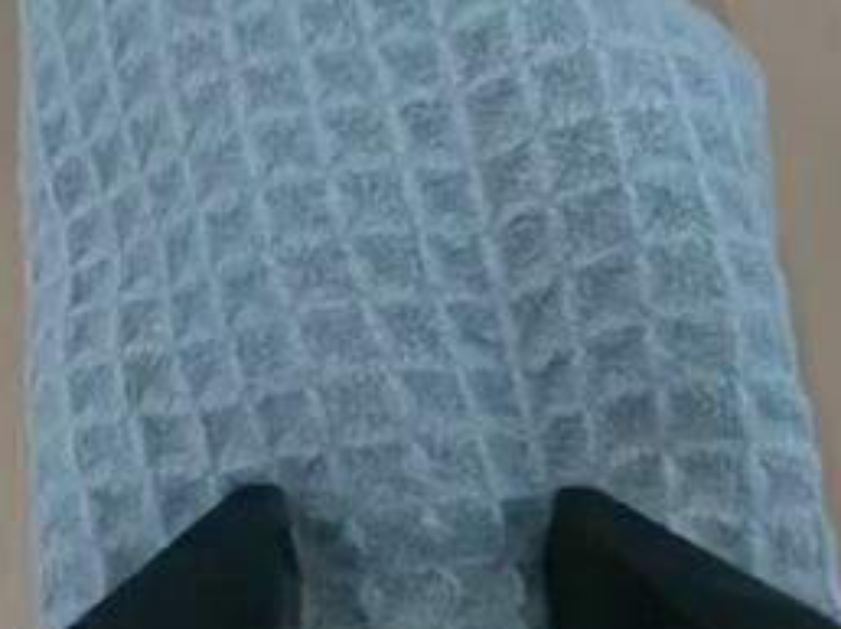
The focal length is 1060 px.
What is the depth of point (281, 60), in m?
0.122
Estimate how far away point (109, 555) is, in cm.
10.9
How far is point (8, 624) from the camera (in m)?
0.127
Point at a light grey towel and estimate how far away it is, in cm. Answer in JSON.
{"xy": [412, 285], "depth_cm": 11.2}
